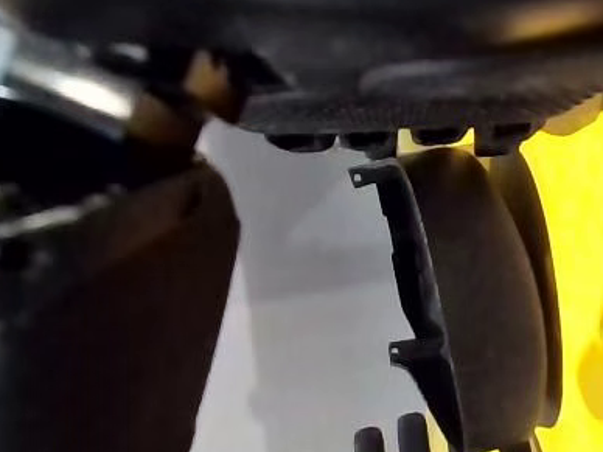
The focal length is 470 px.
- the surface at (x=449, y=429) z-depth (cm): 14.1
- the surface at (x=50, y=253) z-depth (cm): 4.5
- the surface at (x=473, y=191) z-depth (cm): 13.4
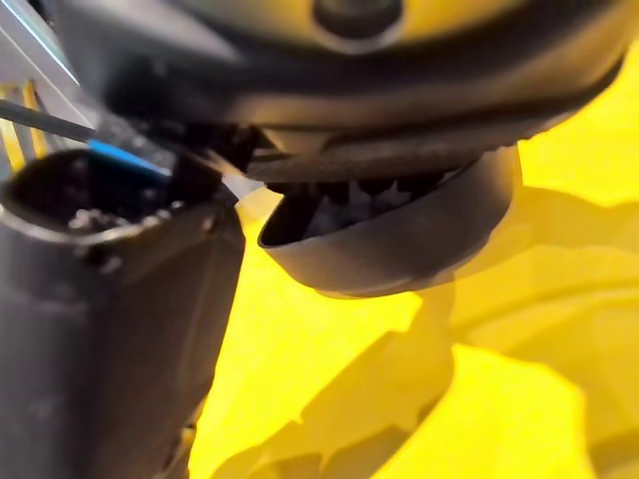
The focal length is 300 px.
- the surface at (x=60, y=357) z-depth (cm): 4.0
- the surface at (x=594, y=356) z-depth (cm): 12.4
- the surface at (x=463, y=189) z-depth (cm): 10.7
